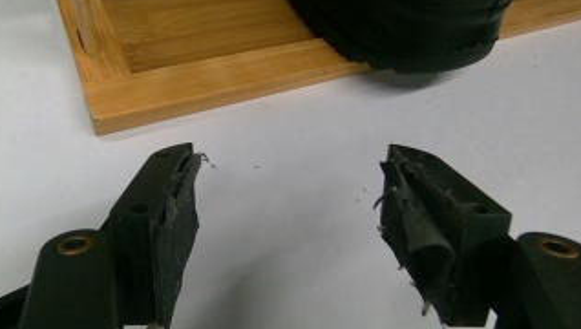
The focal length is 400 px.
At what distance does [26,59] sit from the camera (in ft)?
0.538

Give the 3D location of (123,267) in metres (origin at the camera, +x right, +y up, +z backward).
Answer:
(-0.030, -0.018, -0.068)

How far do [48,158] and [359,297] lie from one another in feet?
0.405

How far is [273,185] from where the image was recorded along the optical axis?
156 mm

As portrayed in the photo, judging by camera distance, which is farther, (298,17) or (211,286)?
(298,17)

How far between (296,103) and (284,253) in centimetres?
7.3

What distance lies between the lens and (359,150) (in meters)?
0.176

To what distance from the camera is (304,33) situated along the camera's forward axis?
0.679 feet

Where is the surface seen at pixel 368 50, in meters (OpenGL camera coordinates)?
(0.035, 0.052, -0.183)

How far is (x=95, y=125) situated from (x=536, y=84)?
231 millimetres

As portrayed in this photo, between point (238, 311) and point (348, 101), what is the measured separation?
0.110 m

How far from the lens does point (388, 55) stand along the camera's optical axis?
181 mm

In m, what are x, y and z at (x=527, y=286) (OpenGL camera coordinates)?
(0.037, -0.019, -0.066)

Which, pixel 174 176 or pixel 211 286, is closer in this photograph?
pixel 174 176

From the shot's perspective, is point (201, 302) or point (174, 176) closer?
point (174, 176)

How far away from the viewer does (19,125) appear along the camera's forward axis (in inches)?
5.74

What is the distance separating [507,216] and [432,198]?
0.015 m

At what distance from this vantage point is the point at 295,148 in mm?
169

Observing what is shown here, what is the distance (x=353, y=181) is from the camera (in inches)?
6.55

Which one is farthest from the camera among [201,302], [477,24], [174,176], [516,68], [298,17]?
[516,68]

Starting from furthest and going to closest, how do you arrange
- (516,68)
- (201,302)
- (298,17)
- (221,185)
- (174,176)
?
(516,68) > (298,17) > (221,185) > (201,302) > (174,176)

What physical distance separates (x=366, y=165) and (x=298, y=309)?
2.72 inches

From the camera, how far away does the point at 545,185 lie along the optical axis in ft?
0.620
